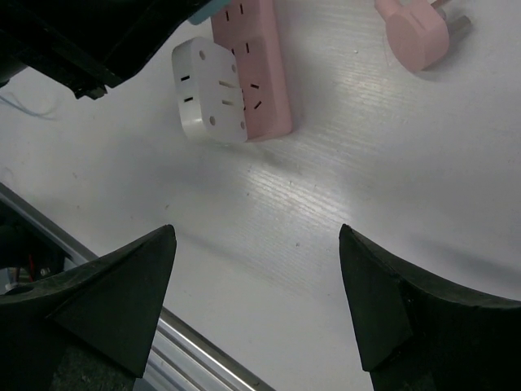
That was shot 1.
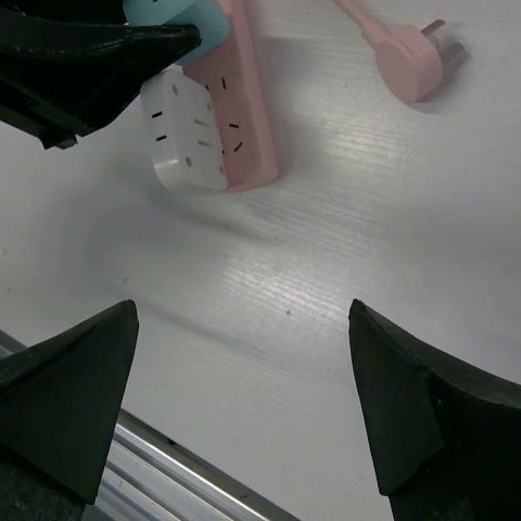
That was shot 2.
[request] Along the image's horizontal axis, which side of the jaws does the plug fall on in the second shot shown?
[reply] right
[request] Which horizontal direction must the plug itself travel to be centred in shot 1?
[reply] left
